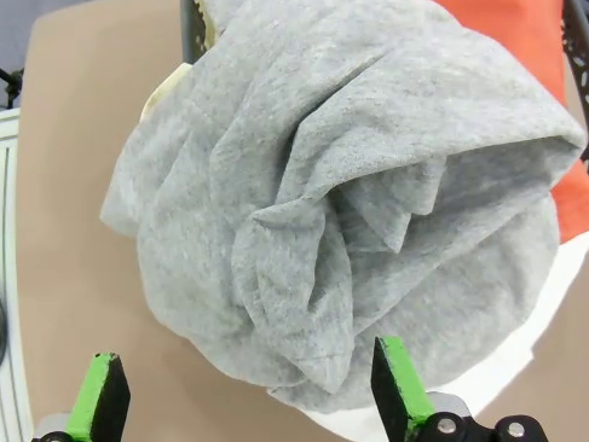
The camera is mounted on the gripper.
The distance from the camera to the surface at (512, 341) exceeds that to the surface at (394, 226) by 0.067 m.
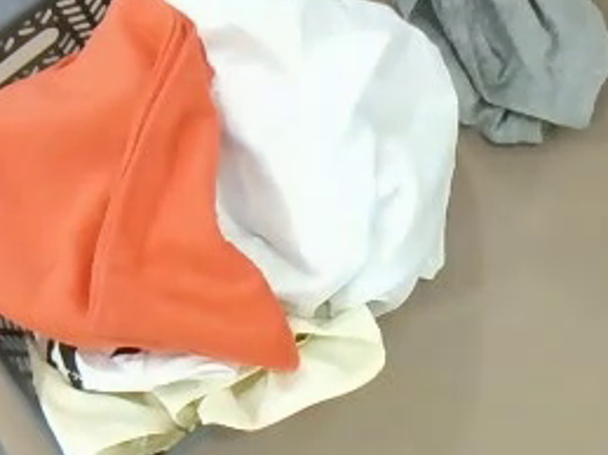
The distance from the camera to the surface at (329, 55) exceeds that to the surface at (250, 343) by 0.068 m.
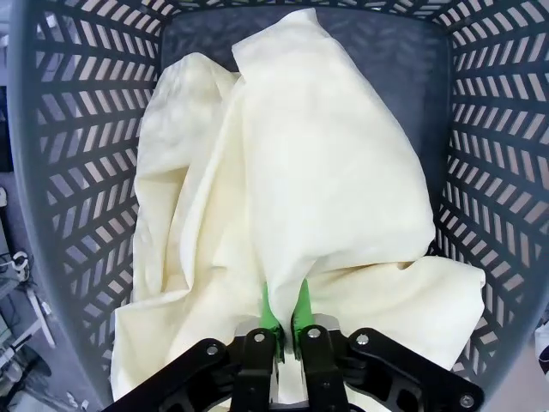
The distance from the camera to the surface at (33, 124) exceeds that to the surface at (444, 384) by 0.030 m.
